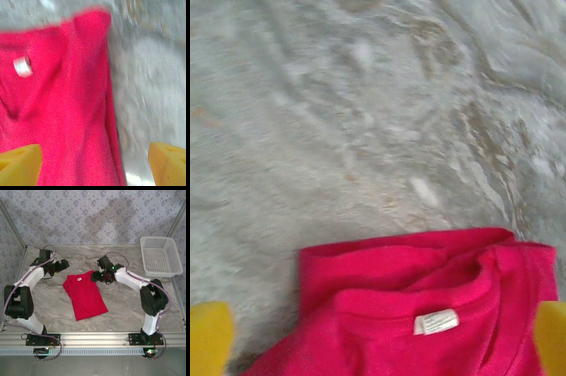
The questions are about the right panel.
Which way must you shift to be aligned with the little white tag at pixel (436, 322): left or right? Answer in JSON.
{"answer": "right"}

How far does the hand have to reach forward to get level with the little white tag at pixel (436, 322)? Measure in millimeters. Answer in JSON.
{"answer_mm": 90}

